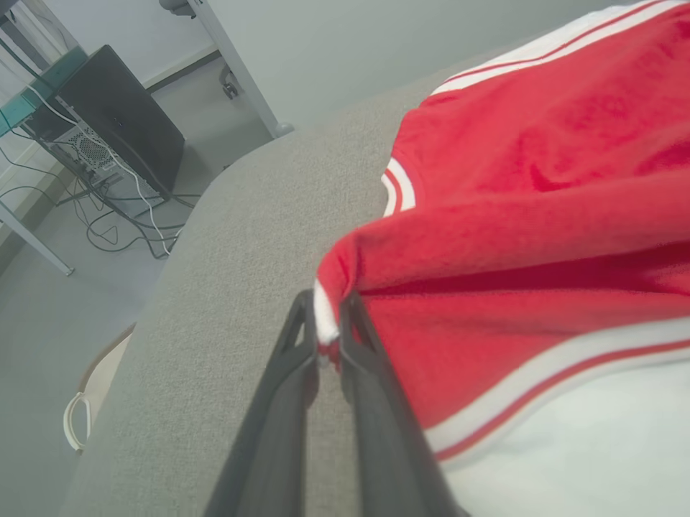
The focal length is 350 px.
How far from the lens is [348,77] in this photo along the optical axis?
61.0 cm

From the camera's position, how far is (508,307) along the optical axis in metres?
0.134

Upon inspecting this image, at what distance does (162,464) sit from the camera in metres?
0.183

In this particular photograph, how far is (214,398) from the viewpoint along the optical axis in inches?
7.66

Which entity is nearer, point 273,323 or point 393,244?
point 393,244

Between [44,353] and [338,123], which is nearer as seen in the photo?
[338,123]

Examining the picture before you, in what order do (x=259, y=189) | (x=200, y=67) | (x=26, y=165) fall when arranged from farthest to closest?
1. (x=200, y=67)
2. (x=26, y=165)
3. (x=259, y=189)

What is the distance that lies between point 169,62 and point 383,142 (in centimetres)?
268.2

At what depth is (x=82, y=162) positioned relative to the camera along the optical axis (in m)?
1.131

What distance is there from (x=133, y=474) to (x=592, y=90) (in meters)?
0.319

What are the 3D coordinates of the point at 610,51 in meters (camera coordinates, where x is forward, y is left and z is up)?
(0.190, -0.143, 0.112)

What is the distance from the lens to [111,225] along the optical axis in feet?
4.528

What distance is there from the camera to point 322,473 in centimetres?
14.5

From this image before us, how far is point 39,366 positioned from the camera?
1040mm

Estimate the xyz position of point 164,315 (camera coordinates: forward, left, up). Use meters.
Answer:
(0.269, 0.142, -0.045)

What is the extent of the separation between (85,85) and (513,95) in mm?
1336

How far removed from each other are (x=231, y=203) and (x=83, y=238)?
4.872ft

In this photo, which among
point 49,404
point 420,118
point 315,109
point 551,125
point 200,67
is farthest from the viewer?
point 200,67

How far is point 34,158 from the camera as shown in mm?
1863

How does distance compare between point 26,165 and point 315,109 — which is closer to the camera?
point 315,109

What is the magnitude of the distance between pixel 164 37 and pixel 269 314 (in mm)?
2704

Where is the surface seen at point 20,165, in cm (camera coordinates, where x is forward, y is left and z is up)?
(181.6, 177.1, 51.3)

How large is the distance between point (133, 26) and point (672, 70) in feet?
9.290
